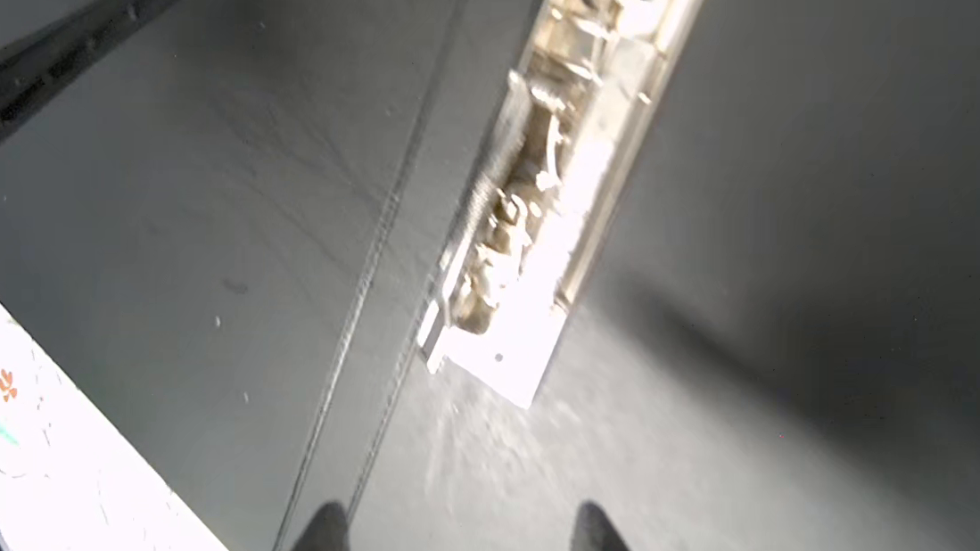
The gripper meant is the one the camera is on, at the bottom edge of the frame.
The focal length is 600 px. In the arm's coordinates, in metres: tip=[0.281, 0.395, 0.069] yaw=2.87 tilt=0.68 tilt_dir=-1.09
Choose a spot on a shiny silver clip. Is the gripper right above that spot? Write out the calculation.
Shiny silver clip: at (619, 6)
Where the gripper would land: (567, 424)
Gap right in the image: about 0.014 m
Gap up in the image: about 0.089 m
Image right, in the arm's axes = (cos(yaw), sin(yaw)) = (cos(2.87), sin(2.87)) = (-0.963, 0.268)
Image up, in the arm's axes = (-sin(yaw), cos(yaw)) = (-0.268, -0.963)
Move = gap right * image right + gap up * image up = 0.014 * (-0.963, 0.268) + 0.089 * (-0.268, -0.963) = (-0.037, -0.082) m
New position = tip + move = (0.281, 0.395) + (-0.037, -0.082) = (0.244, 0.313) m
Length of the move = sqrt((-0.037)^2 + (-0.082)^2) = 0.090 m
Lined up (within 0.02 m)? 0.090 >= 0.02, so no
